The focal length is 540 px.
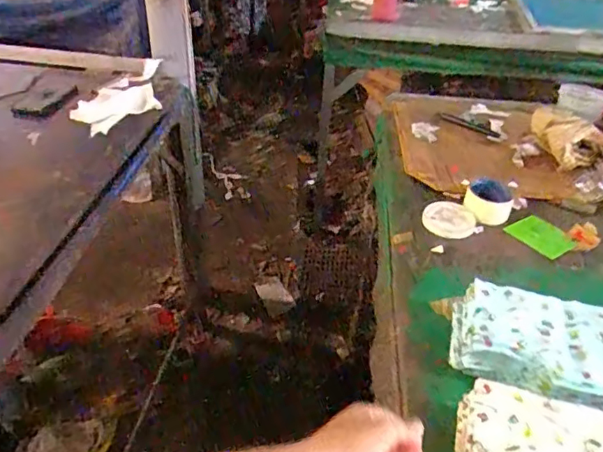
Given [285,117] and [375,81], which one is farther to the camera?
[285,117]

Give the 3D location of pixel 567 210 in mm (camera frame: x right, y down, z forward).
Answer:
(507, -30, 1027)

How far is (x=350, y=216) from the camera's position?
2.309 m

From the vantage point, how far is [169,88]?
1397mm

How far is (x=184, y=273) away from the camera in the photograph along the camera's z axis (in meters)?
2.159

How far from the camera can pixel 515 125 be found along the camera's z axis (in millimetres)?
1234

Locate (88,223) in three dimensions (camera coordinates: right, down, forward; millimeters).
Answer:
(-374, -4, 948)

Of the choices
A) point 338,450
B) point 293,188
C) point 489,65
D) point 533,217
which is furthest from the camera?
point 293,188

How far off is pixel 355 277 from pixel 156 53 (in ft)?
3.344

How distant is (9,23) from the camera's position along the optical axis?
213.3 cm

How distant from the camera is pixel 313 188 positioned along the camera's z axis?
274.8cm

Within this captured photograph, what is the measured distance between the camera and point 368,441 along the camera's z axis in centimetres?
49.4

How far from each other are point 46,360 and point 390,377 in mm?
1388

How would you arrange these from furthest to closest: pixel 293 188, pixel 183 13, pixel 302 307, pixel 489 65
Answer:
1. pixel 293 188
2. pixel 302 307
3. pixel 489 65
4. pixel 183 13

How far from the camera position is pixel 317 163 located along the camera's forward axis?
2738 millimetres

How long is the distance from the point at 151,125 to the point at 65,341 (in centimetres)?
96.1

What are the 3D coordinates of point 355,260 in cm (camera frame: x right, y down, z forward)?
(20.3, 13.0, 202.4)

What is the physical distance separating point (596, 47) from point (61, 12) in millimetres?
1920

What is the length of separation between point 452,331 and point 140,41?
1933 mm

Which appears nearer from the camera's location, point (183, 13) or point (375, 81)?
point (183, 13)

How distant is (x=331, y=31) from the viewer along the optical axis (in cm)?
176.1

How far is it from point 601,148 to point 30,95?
1.268 m

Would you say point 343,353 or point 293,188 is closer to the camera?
point 343,353
